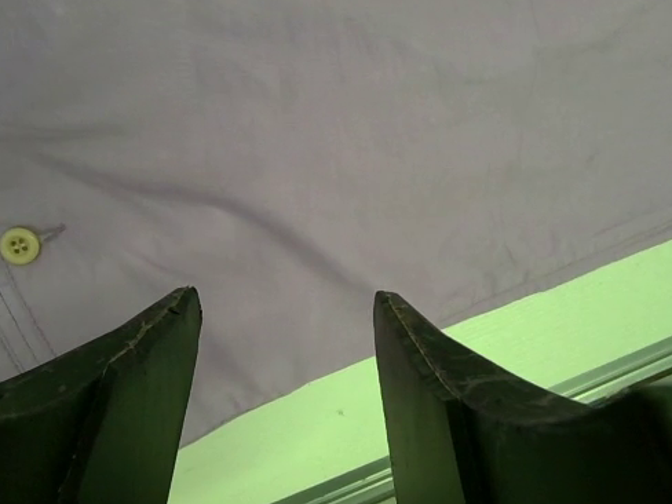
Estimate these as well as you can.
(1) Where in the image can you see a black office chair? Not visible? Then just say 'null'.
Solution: null
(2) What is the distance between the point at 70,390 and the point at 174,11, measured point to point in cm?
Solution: 17.8 cm.
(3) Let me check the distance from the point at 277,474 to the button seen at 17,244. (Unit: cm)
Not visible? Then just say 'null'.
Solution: 19.5 cm.
